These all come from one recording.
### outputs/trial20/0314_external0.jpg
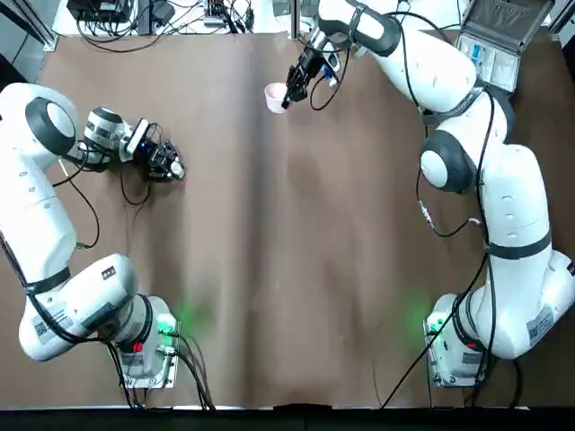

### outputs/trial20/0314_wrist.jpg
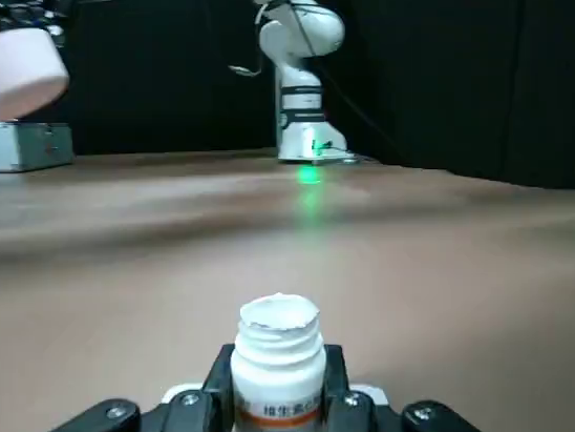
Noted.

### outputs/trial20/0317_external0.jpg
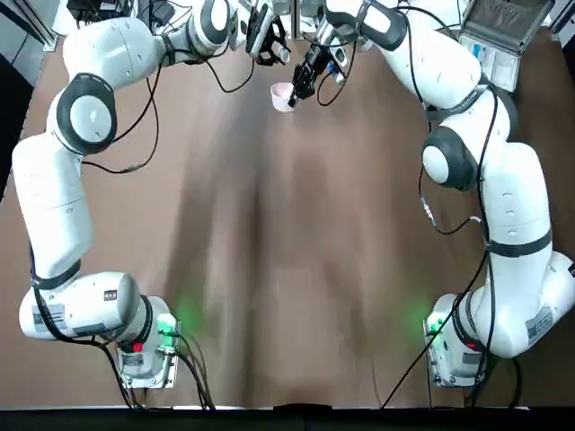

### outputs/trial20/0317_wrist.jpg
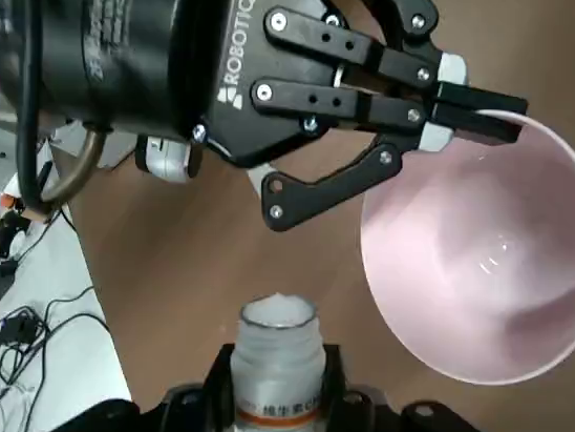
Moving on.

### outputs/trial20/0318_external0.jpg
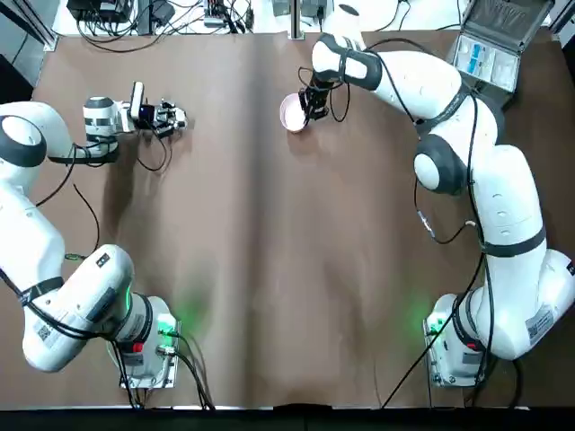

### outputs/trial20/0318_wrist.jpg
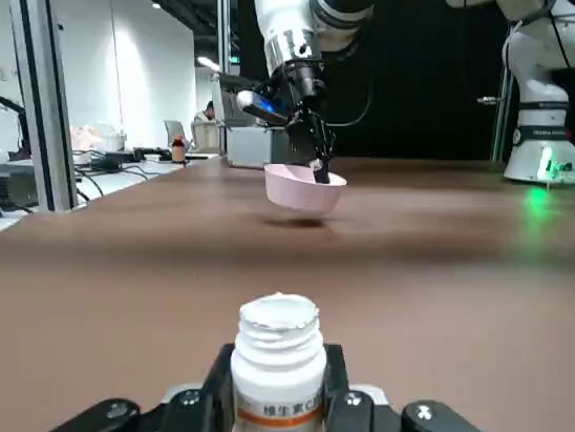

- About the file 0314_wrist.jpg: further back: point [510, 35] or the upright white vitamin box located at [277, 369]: Point [510, 35].
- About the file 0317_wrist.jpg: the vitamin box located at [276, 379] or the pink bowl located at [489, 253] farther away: The pink bowl.
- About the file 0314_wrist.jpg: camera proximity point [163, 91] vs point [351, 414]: Point [351, 414].
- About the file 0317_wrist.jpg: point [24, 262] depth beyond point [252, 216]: 0.402 metres.
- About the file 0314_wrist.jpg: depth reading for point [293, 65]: 1.137 metres.
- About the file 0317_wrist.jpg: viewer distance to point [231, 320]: 0.484 metres.
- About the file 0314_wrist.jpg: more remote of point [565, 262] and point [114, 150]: Point [114, 150].
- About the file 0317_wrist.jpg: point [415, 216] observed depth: 0.219 metres.
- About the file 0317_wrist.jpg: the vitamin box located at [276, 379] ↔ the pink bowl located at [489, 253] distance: 0.140 metres.
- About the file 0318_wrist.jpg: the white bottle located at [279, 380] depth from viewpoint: 0.124 metres.
